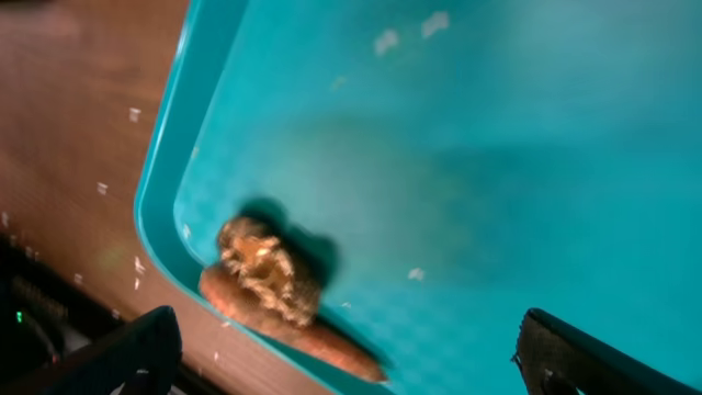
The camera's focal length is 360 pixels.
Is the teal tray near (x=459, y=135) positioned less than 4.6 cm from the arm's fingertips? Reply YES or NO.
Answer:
NO
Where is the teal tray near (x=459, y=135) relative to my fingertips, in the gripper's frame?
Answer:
4.8 cm right; 3.1 cm up; 7.9 cm forward
